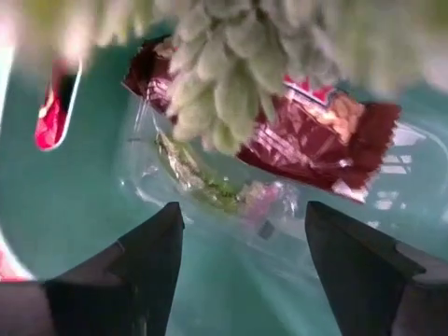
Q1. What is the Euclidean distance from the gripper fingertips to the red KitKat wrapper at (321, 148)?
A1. Approximately 36 millimetres.

